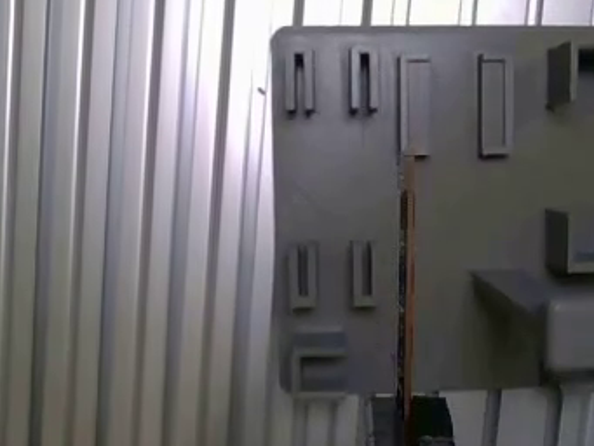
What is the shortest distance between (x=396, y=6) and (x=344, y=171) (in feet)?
0.332

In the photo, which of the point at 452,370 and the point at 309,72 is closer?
the point at 309,72

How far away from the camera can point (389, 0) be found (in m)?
0.399

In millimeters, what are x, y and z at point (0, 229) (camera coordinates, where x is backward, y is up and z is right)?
(-414, -4, -172)

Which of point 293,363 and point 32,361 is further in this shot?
point 32,361

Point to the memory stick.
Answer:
(406, 281)

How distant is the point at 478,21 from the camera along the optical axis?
1.305ft

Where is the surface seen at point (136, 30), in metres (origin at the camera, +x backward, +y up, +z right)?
(-0.404, 0.110, -0.091)

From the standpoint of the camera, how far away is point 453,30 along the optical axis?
39.2 cm

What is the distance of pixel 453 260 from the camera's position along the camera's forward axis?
1.320ft

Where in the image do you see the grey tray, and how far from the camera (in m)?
(333, 183), 0.400 m

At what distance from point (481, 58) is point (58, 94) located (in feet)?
0.800

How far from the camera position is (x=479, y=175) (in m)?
0.397

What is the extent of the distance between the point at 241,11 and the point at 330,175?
0.107 meters

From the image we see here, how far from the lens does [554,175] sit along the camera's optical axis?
39.7 centimetres

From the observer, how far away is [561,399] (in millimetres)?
414

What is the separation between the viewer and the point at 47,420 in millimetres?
423

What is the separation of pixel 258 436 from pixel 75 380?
0.377ft
